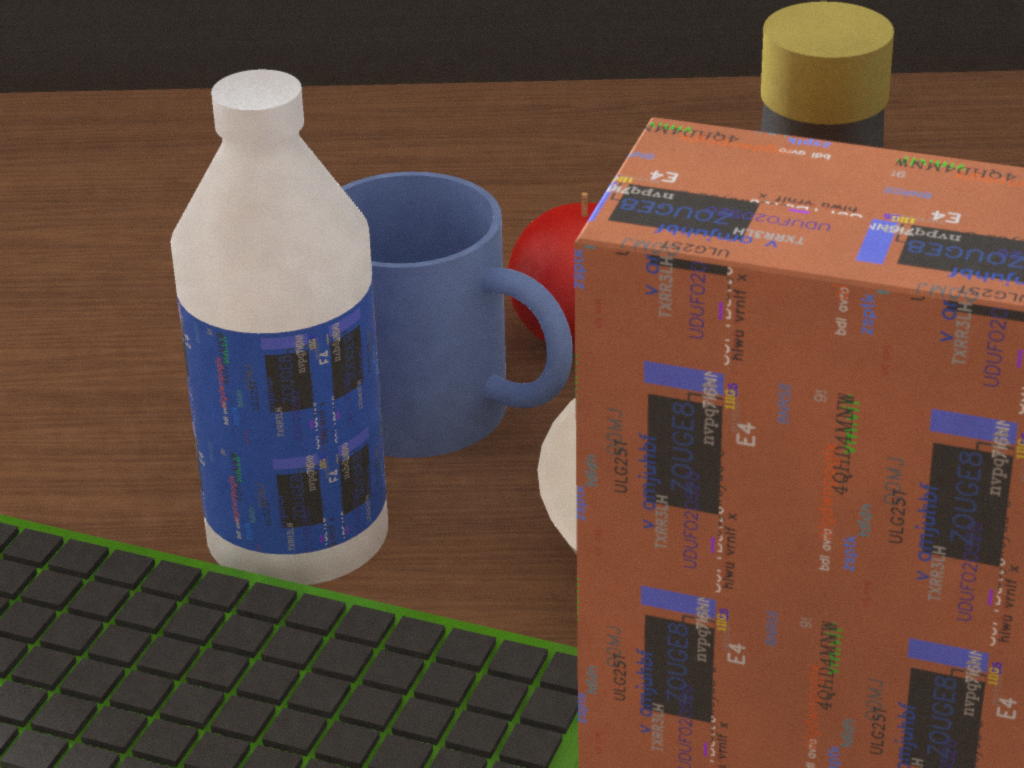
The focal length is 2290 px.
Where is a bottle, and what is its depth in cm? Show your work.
Location: (280, 346)
Edge pixels: (258, 70), (294, 581)
Size in pixels = √((294 - 258)² + (581 - 70)²) = 512 px
Real size ≈ 19.0 cm
Depth = focal length · real size / size in pixels = 2290 · 19.0 / 512 = 85.0 cm
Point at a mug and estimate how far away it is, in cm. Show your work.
Location: (447, 313)
Edge pixels: (442, 174), (484, 437)
Size in pixels = √((484 - 442)² + (437 - 174)²) = 266 px
Real size ≈ 10.6 cm
Depth = focal length · real size / size in pixels = 2290 · 10.6 / 266 = 91.3 cm
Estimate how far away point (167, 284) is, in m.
1.02
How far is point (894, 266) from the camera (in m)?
0.45
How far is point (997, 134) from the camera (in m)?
1.12
